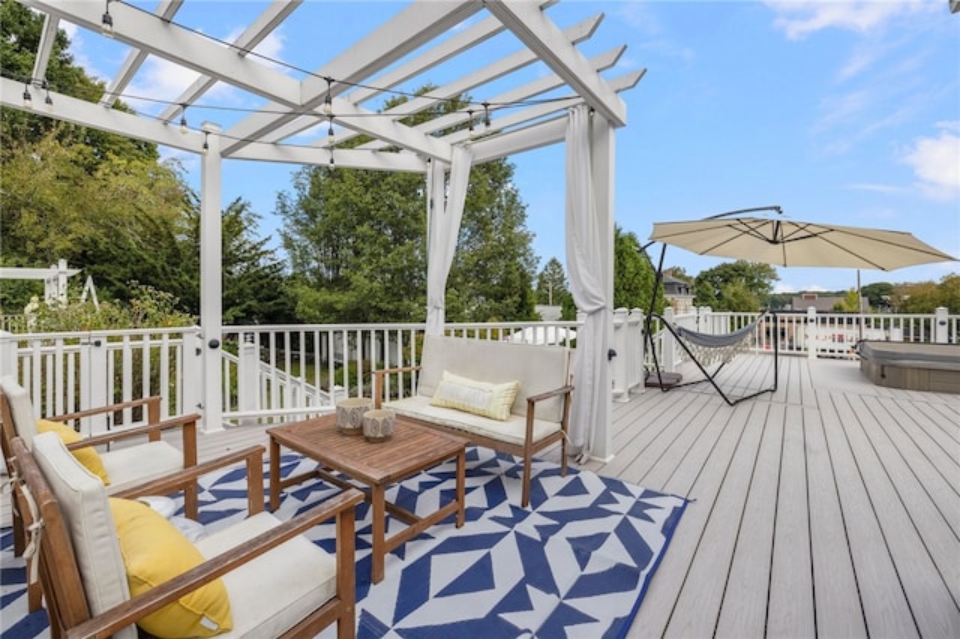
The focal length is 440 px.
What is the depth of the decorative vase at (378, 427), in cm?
234.2
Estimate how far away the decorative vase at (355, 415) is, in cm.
248.0
